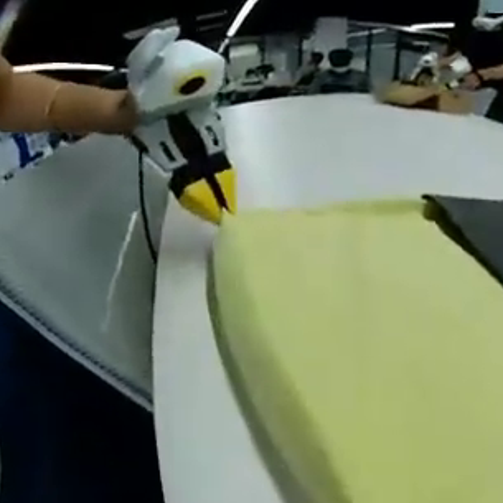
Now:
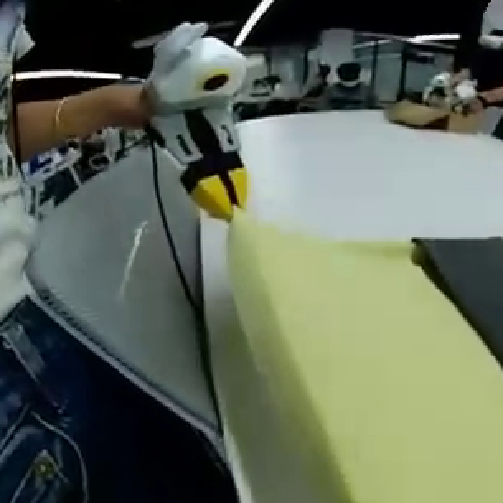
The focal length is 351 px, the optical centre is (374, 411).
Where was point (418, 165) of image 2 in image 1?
[406, 139]
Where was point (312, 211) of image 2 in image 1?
[287, 179]
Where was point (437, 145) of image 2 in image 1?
[428, 124]
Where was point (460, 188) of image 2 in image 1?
[450, 159]
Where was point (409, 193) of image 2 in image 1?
[394, 162]
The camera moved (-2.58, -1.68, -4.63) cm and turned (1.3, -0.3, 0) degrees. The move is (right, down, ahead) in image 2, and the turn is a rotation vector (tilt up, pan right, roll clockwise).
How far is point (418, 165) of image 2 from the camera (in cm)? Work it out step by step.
In image 1: (406, 139)
Lens distortion: too large to triangulate
Depth by eye: about 62.7 cm
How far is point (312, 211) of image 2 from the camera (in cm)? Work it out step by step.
In image 1: (287, 179)
Lens distortion: too large to triangulate
Depth by eye: about 43.3 cm
